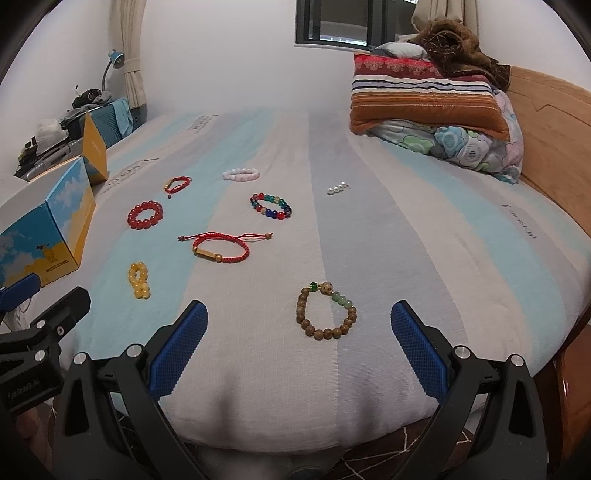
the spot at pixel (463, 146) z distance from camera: 61.8 cm
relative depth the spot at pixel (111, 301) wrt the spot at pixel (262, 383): 3.8 cm
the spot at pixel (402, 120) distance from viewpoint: 75.2 cm
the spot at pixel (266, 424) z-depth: 12.6 cm
